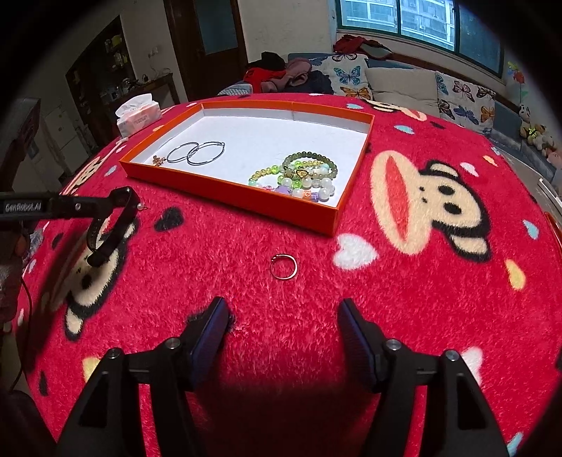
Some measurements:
### Give me the depth of pixel (323, 381).
about 3.7in

### Could you tell me how far apart pixel (232, 227) and pixel (374, 111) really are?
about 12.8in

### which is nearer, pixel (139, 249) or pixel (339, 103)
pixel (139, 249)

### Is pixel (454, 268) farther from the camera than pixel (442, 322), or is it the other way around?
pixel (454, 268)

### Am I right that pixel (232, 227) is closer to the camera than pixel (374, 111), or not? Yes or no?
yes

### Pixel (139, 249) to pixel (454, 268), how far?
about 10.1in

